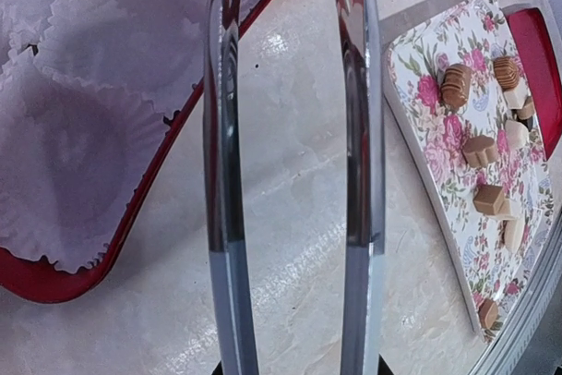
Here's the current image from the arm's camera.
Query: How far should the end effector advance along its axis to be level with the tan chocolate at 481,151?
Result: Roughly 13.9 cm ahead of the tips.
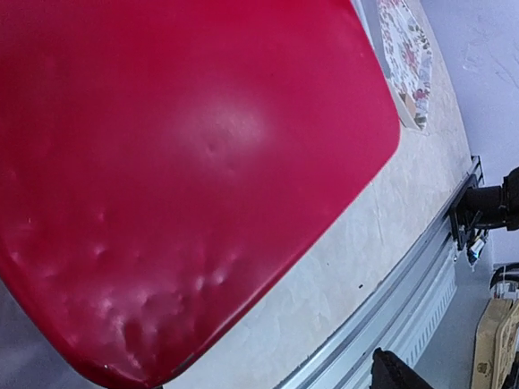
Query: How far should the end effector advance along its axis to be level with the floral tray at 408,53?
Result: Roughly 34.6 cm ahead of the tips.
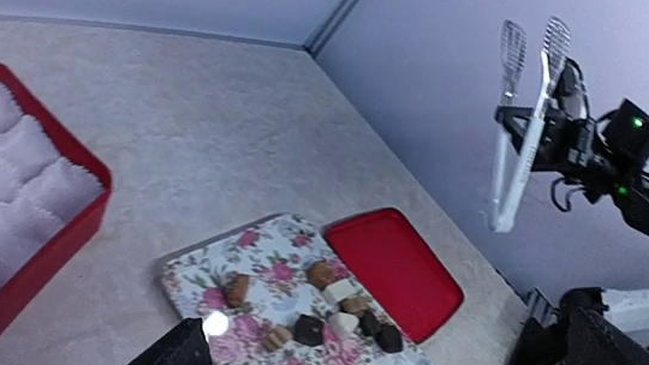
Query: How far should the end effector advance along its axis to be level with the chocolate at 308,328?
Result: Roughly 19.0 cm ahead of the tips.
